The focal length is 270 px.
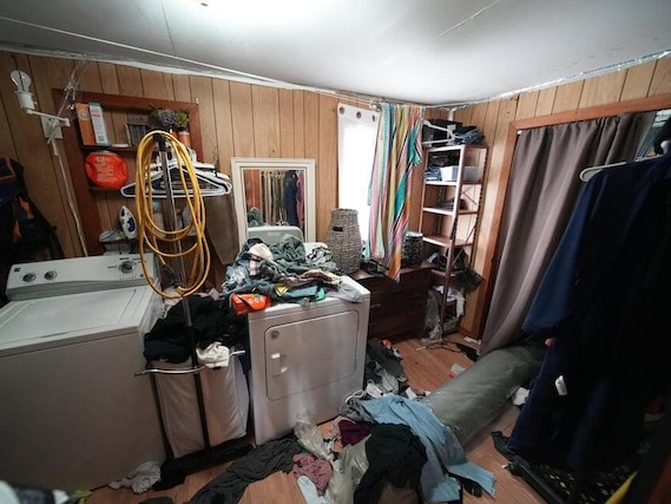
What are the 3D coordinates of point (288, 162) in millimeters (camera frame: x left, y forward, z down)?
(393, 2197, -731)

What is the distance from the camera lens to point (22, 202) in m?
1.52

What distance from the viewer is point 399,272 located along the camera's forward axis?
2.44 meters

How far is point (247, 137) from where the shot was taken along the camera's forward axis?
202 centimetres

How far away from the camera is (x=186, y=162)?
3.60 ft

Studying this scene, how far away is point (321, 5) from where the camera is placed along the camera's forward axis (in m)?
1.12

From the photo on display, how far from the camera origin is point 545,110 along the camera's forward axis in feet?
6.96

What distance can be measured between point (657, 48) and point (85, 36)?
9.87ft

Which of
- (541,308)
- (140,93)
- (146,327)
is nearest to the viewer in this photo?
(541,308)

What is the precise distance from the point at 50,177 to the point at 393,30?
2.16m

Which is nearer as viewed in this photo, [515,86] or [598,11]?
[598,11]

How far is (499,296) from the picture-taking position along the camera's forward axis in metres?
2.44

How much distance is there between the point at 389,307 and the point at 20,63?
2.95m

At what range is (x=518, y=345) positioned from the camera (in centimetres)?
234

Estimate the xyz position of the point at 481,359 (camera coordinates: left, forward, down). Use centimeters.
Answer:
(-114, 220, 84)

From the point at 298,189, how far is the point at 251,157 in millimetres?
447

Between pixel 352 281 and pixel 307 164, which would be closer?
pixel 352 281

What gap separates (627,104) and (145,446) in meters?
3.39

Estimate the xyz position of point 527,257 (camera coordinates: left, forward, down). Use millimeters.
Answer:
(-1549, 2294, 47)

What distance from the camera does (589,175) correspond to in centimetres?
117

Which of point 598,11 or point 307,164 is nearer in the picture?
point 598,11

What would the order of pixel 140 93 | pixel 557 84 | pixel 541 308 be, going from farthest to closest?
pixel 557 84 > pixel 140 93 > pixel 541 308

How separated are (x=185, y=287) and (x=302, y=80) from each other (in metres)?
1.69
